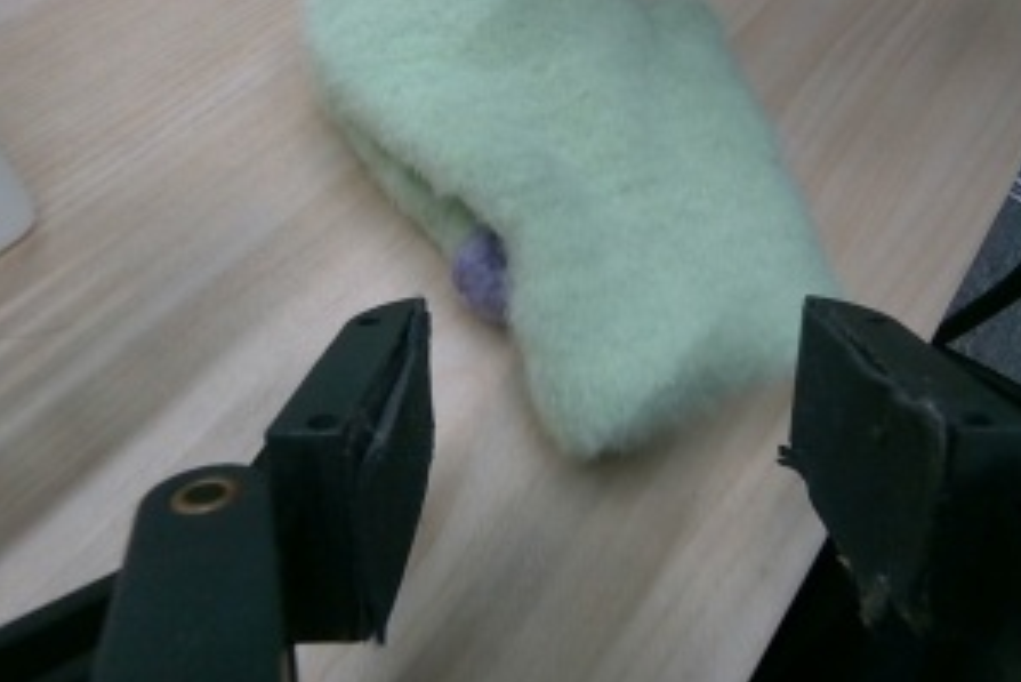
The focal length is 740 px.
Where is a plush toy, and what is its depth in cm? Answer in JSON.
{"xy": [546, 111], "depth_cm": 13.3}
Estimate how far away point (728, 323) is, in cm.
12.1
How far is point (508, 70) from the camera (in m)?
0.134
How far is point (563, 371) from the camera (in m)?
0.113
